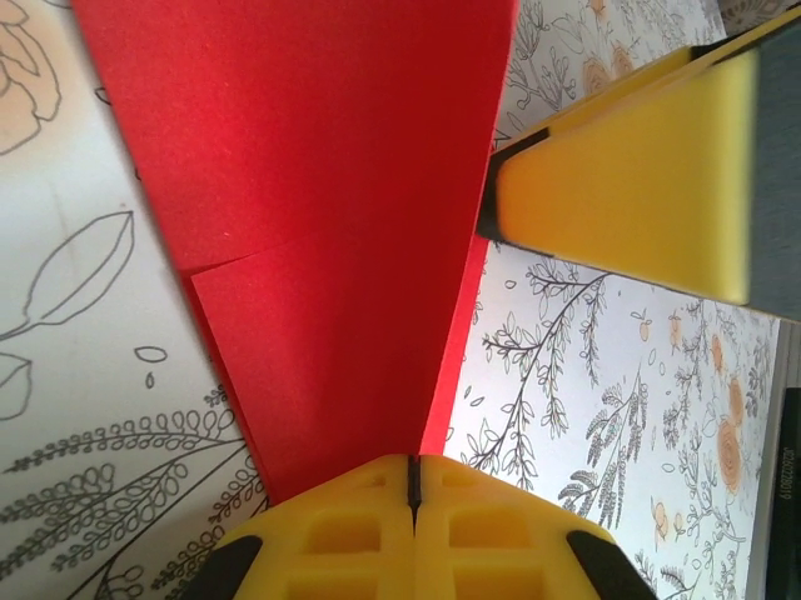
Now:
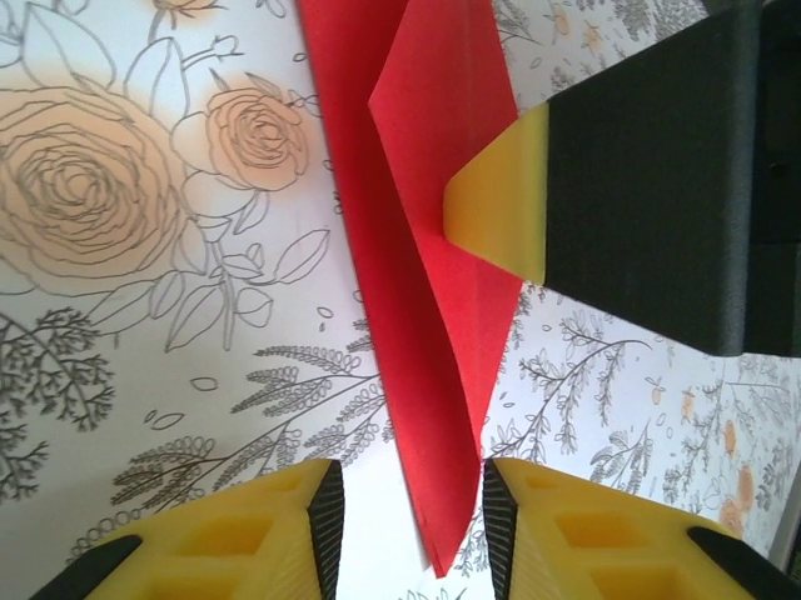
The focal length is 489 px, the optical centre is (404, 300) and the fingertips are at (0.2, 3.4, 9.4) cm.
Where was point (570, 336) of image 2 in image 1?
[540, 287]
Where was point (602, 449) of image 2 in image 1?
[597, 415]
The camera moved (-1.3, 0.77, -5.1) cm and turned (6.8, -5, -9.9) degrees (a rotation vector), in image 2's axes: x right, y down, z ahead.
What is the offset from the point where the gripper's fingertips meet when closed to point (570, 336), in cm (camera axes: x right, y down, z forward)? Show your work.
Same point in image 1: (540, 287)
Lens distortion: small
With the camera's turn undone = (540, 287) rotated by (-6.8, 5, 9.9) degrees = (583, 374)
Disparity in y = 374 - 336 = 38 px
Pixels from centre = 374 - 300 = 74 px
Depth = (focal length * move down - pixels from centre * move ahead) / disparity = (489 * 0.77 - 74 * (-5.1)) / 38 = (376.53 - (-377.4)) / 38 = 753.93 / 38 = 19.8 cm
Right of the camera = (x - centre x) * depth / focal length = (570 - 404) * 19.8 / 489 = 6.7 cm
Down from the camera = (y - centre y) * depth / focal length = (336 - 300) * 19.8 / 489 = 1.5 cm
From the fingertips = (right, down, depth) - fingertips = (6.7, 1.5, 19.8) - (0.2, 3.4, 9.4) = (6.5, -1.9, 10.4) cm
Between the fingers? no
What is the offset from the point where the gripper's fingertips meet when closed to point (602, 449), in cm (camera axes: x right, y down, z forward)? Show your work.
Same point in image 1: (597, 415)
Lens distortion: small
With the camera's turn undone = (597, 415) rotated by (-6.8, 5, 9.9) degrees = (627, 522)
Disparity in y = 522 - 449 = 73 px
Pixels from centre = 522 - 300 = 222 px
Depth = (focal length * move down - pixels from centre * move ahead) / disparity = (489 * 0.77 - 222 * (-5.1)) / 73 = (376.53 - (-1132.2)) / 73 = 1508.73 / 73 = 20.7 cm
Right of the camera = (x - centre x) * depth / focal length = (602 - 404) * 20.7 / 489 = 8.4 cm
Down from the camera = (y - centre y) * depth / focal length = (449 - 300) * 20.7 / 489 = 6.3 cm
From the fingertips = (right, down, depth) - fingertips = (8.4, 6.3, 20.7) - (0.2, 3.4, 9.4) = (8.2, 2.9, 11.3) cm
Between the fingers? no
